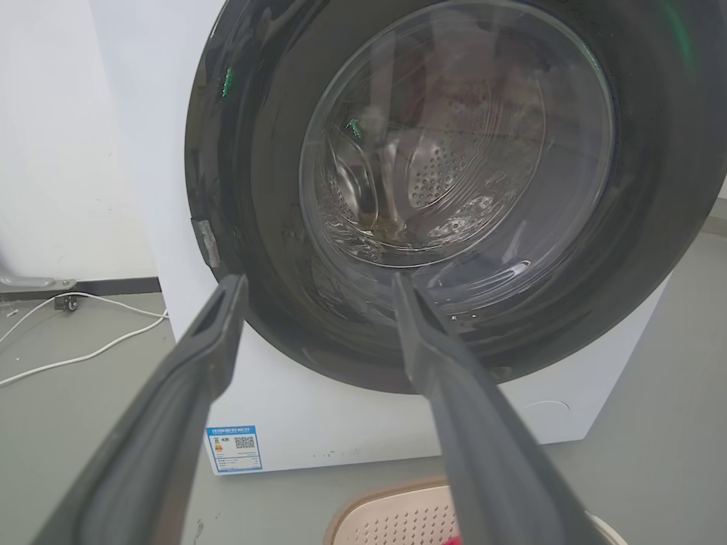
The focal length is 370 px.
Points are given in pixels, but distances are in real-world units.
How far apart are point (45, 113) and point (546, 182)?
40.92 inches

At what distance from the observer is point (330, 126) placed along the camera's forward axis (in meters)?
0.355

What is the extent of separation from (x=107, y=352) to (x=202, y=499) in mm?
510

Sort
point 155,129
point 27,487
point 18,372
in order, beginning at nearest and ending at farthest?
point 155,129 < point 27,487 < point 18,372

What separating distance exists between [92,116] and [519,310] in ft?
3.216

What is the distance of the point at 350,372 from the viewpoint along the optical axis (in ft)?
1.470

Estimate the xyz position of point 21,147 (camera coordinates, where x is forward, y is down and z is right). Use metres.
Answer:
(0.796, -0.305, -0.831)

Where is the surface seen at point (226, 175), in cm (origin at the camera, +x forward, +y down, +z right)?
(31.6, -8.6, -12.1)

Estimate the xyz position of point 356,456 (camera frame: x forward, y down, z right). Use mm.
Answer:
(607, 298, -12)

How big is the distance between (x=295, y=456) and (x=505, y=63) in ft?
1.939

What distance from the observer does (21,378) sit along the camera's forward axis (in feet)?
2.561

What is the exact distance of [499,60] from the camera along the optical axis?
0.347 m

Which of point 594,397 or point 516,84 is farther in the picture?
point 594,397

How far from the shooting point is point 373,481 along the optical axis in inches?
24.12

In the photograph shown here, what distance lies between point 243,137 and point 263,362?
0.928ft

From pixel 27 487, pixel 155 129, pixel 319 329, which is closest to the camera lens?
pixel 155 129

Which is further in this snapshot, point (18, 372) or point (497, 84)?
point (18, 372)

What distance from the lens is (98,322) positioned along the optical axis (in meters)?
0.967

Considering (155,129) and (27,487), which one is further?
(27,487)

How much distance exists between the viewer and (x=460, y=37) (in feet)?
1.064

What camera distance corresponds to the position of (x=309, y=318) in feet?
1.340

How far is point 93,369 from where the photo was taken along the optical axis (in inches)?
32.14

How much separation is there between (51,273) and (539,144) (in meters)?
1.257
